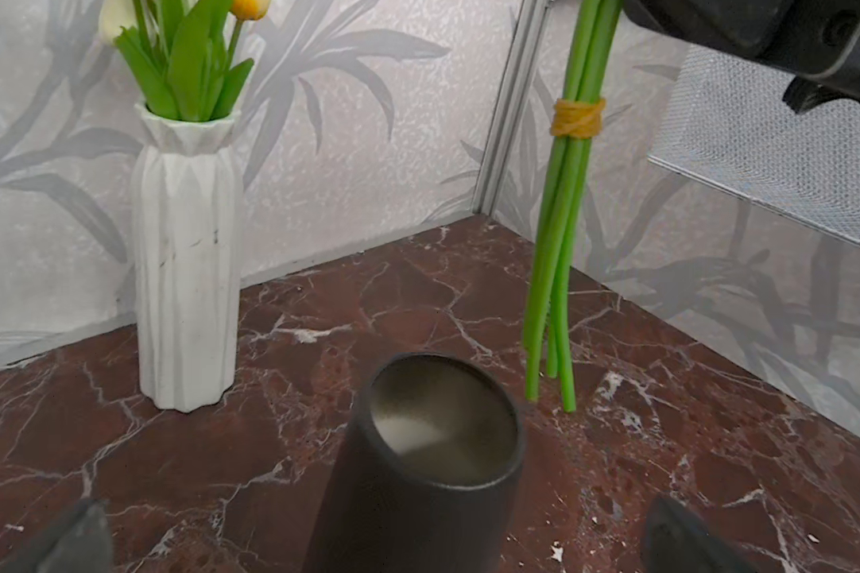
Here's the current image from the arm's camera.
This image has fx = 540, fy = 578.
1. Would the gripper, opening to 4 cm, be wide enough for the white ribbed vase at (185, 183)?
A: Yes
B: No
B
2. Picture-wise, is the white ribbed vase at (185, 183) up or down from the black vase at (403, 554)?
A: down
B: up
B
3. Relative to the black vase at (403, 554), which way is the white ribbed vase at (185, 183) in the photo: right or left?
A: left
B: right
A
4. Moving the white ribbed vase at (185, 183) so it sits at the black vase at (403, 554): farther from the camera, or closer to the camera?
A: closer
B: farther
A
